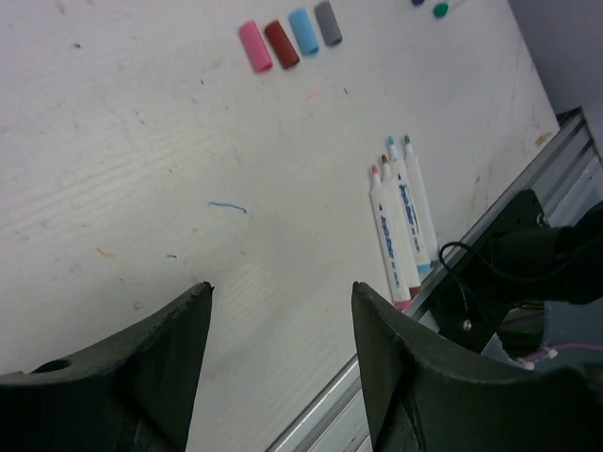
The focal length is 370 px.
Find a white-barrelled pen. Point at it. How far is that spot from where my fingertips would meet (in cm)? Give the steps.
Where the fingertips would meet: at (287, 289), depth ~ 14.8 cm
White-barrelled pen: at (400, 296), depth ~ 28.2 cm
Forward = object depth - fingertip depth = 28.2 - 14.8 = 13.4 cm
Right of the fingertips ~ 8.0 cm
Down from the fingertips ~ 2.7 cm
Straight-line distance = sqrt(forward**2 + right**2 + down**2) = sqrt(13.4**2 + 8.0**2 + 2.7**2) = 15.8 cm
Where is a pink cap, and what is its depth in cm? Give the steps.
Location: (250, 35)
Edges: (245, 22), (264, 70)
Apparent span = sqrt((264 - 245)**2 + (70 - 22)**2) = 52 px
Real span ~ 3.3 cm
Distance from the camera = focal length * real span / apparent span = 370 * 3.3 / 52 = 23.5 cm
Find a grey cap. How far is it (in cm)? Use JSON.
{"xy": [325, 16], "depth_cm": 27.3}
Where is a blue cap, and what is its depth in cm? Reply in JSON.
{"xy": [298, 18], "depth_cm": 26.1}
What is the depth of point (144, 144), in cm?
20.3
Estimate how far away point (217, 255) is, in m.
0.217
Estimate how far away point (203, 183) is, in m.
0.218
